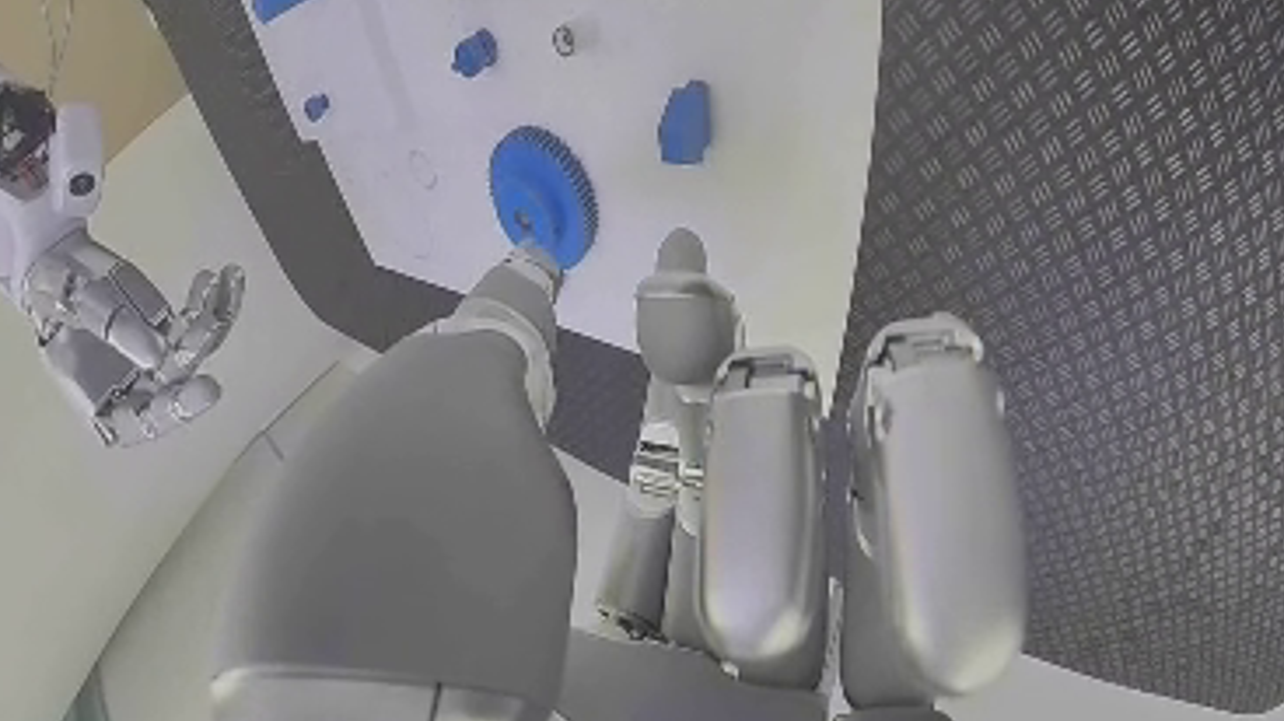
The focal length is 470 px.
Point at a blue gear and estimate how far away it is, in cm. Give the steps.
Pixel: (537, 187)
Endpoints: (495, 148), (589, 242)
Size in the image = sqrt((589 - 495)**2 + (242 - 148)**2) = 133 px
Physical size ~ 5.8 cm
Distance from the camera = focal length * physical size / size in the image = 470 * 5.8 / 133 = 20.5 cm
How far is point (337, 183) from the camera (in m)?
0.358
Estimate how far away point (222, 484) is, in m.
1.413
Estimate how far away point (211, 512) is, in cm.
133.3
